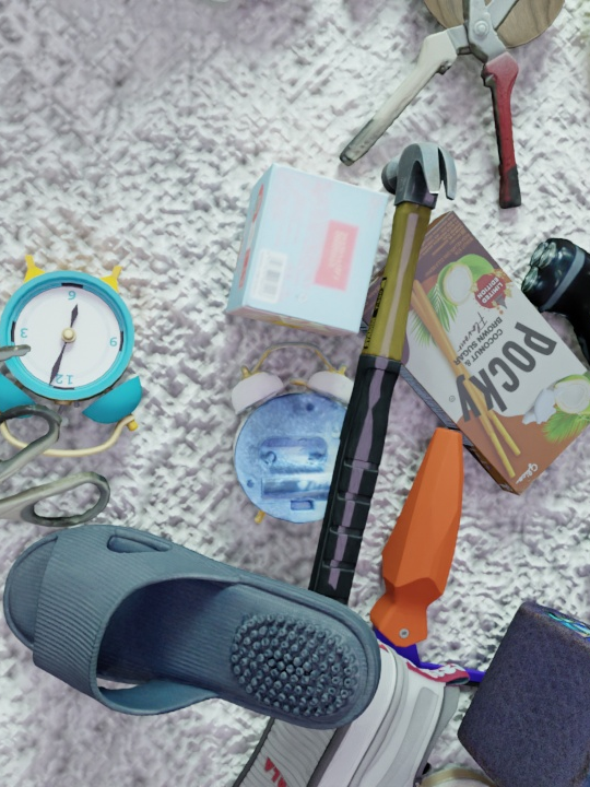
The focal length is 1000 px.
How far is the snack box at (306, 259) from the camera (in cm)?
66.4
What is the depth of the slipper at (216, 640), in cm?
60.0
